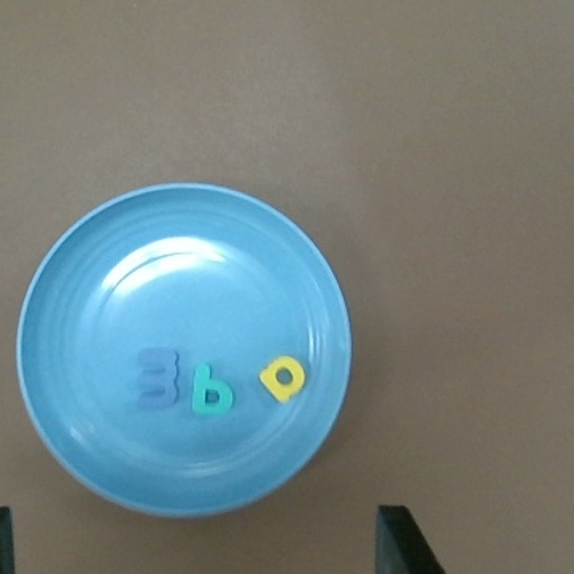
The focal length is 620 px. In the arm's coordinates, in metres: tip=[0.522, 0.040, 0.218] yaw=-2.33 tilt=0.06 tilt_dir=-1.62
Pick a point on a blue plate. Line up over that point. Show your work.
Blue plate: at (186, 328)
Where the gripper would land: (203, 371)
Error right in the picture ≈ -0.009 m
Error up in the picture ≈ 0.026 m
Picture right, in the arm's axes = (cos(yaw), sin(yaw)) = (cos(-2.33), sin(-2.33)) = (-0.688, -0.725)
Picture up, in the arm's axes = (-sin(yaw), cos(yaw)) = (0.725, -0.688)
Move = error right × picture right + error up × picture up = -0.009 × (-0.688, -0.725) + 0.026 × (0.725, -0.688) = (0.025, -0.011) m
Target = tip + move = (0.522, 0.040) + (0.025, -0.011) = (0.547, 0.029) m
Length of the move = √(0.025² + (-0.011)²) = 0.027 m
Lined up before moving (within 0.02 m)? 0.027 ≥ 0.02, so no
